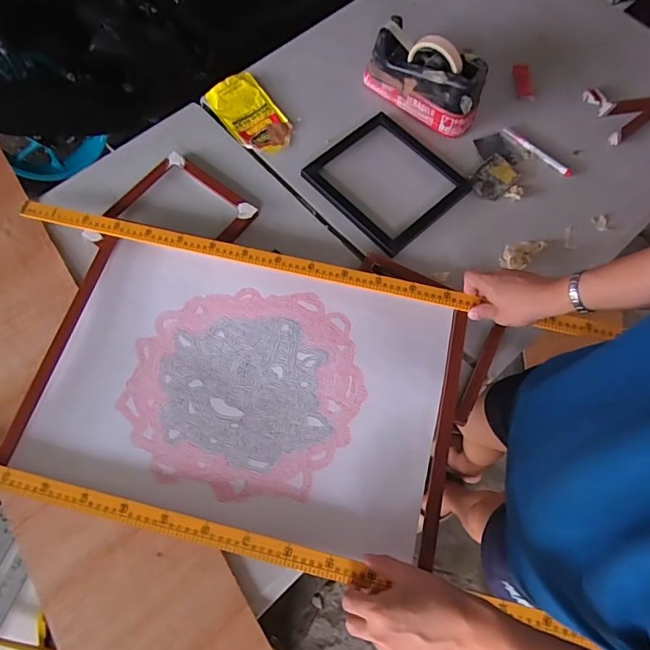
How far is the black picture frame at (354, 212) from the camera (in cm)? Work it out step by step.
Opposite edges: (342, 139), (433, 223)
True size ≈ 20.5 cm
Size in the image = √((433 - 342)² + (223 - 139)²) = 124 px
Focal length ≈ 450 px
Distance = focal length × true size / size in the image = 450 × 20.5 / 124 = 74.4 cm
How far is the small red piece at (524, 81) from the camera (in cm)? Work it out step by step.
Opposite edges: (520, 64), (526, 99)
True size ≈ 6.6 cm
Size in the image = √((526 - 520)² + (99 - 64)²) = 36 px
Distance = focal length × true size / size in the image = 450 × 6.6 / 36 = 82.5 cm
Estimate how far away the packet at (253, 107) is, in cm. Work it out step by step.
Opposite edges: (221, 81), (278, 151)
True size ≈ 15.7 cm
Size in the image = √((278 - 221)² + (151 - 81)²) = 90 px
Distance = focal length × true size / size in the image = 450 × 15.7 / 90 = 78.5 cm
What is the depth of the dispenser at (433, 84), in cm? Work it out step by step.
Opposite edges: (373, 45), (479, 104)
True size ≈ 20.3 cm
Size in the image = √((479 - 373)² + (104 - 45)²) = 121 px
Distance = focal length × true size / size in the image = 450 × 20.3 / 121 = 75.5 cm
